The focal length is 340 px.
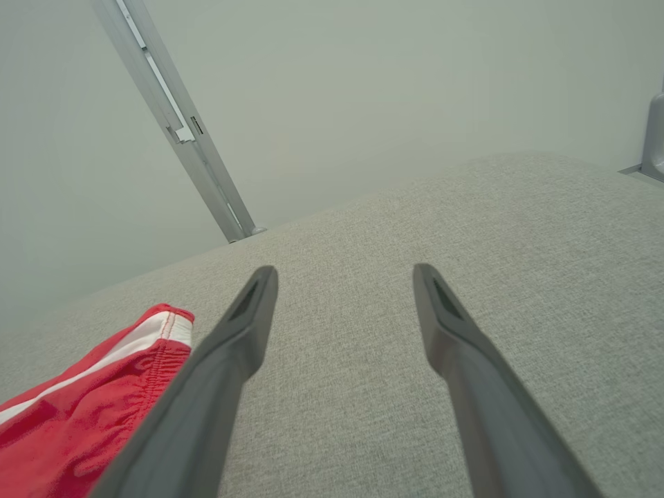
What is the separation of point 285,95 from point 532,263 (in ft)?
1.69

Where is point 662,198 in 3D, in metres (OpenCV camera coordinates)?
(0.277, -0.043, 0.274)

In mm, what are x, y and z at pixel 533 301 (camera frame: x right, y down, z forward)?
(135, 35, 225)

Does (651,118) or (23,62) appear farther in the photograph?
(651,118)

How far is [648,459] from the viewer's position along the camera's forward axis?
143 mm

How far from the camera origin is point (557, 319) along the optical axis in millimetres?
209

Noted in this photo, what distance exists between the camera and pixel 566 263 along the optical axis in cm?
24.5

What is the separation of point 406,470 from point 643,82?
2.916 feet

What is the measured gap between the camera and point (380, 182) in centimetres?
71.0

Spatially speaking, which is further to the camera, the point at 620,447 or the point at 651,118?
the point at 651,118

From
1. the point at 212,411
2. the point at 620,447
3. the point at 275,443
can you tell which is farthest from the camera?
the point at 275,443

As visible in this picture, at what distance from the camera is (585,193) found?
1.008 feet

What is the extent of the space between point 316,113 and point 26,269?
2.305 ft

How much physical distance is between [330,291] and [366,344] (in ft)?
0.22

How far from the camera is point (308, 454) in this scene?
0.611ft

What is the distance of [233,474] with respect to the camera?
0.19 meters

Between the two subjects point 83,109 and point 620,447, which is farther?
point 83,109

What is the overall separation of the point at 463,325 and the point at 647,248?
0.809ft

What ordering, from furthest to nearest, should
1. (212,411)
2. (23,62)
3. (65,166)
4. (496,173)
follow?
(65,166) > (23,62) > (496,173) > (212,411)

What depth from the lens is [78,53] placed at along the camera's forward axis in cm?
53.9

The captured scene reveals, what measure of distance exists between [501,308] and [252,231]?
59.1 cm

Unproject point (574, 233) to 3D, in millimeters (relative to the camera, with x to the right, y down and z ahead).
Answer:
(194, -12, 268)

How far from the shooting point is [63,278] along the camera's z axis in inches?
28.97
